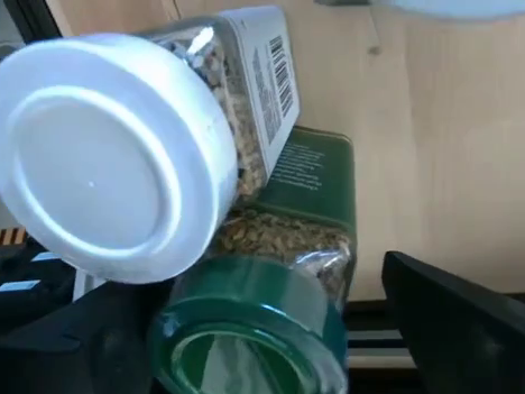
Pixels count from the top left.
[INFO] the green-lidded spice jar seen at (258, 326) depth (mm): 70
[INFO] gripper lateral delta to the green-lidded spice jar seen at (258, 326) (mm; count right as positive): -8
